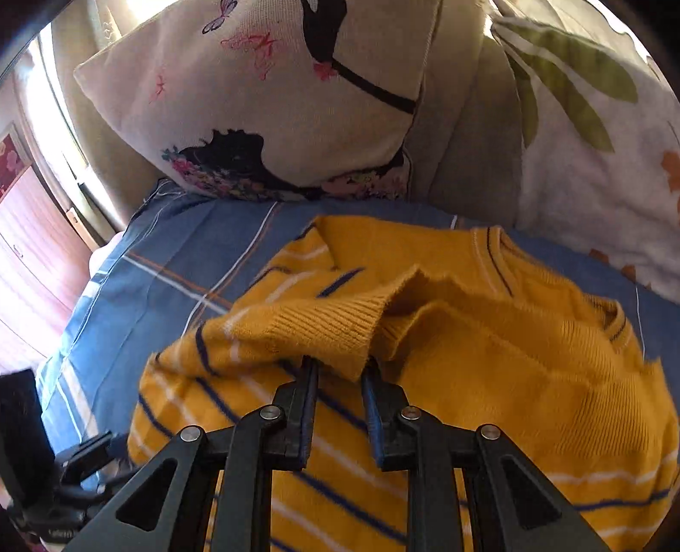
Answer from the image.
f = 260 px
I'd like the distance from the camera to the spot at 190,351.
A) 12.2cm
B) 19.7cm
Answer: A
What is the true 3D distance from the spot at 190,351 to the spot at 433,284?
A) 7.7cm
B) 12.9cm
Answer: B
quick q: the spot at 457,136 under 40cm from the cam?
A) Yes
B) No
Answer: A
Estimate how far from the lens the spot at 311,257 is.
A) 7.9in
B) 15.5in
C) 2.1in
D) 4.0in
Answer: A
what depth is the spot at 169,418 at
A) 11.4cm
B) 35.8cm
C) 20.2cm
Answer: A
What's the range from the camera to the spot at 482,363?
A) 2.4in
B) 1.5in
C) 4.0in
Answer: C
